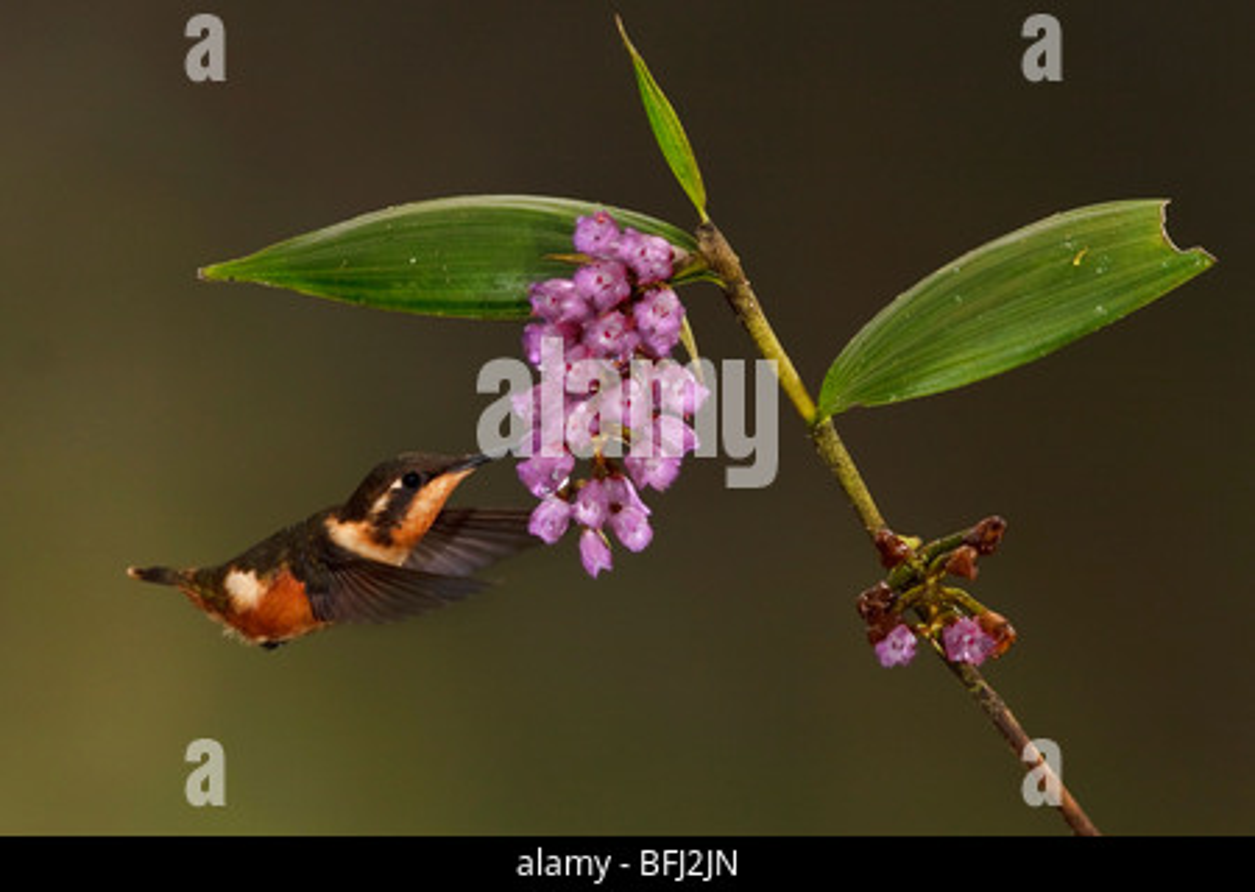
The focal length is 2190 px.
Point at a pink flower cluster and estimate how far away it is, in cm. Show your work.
Position in the image: (606, 391)
Edge pixels: (592, 575), (617, 224)
Size in the image = sqrt((617 - 592)^2 + (575 - 224)^2) = 352 px
Physical size ≈ 5.7 cm
Depth = focal length * physical size / size in the image = 2190 * 5.7 / 352 = 35.5 cm
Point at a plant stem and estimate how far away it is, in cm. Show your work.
Position in the image: (860, 489)
Edge pixels: (698, 227), (1077, 834)
Size in the image = sqrt((1077 - 698)^2 + (834 - 227)^2) = 716 px
Physical size ≈ 12.1 cm
Depth = focal length * physical size / size in the image = 2190 * 12.1 / 716 = 37.0 cm
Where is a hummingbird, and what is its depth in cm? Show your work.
Position in the image: (358, 556)
Edge pixels: (129, 575), (528, 511)
Size in the image = sqrt((528 - 129)^2 + (575 - 511)^2) = 404 px
Physical size ≈ 8.4 cm
Depth = focal length * physical size / size in the image = 2190 * 8.4 / 404 = 45.5 cm
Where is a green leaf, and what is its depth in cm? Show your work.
Position in the image: (436, 257)
Edge pixels: (202, 274), (687, 235)
Size in the image = sqrt((687 - 202)^2 + (274 - 235)^2) = 487 px
Physical size ≈ 8.2 cm
Depth = focal length * physical size / size in the image = 2190 * 8.2 / 487 = 36.9 cm
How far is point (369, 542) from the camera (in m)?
0.440
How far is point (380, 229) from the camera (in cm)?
36.7
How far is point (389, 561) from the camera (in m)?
0.442
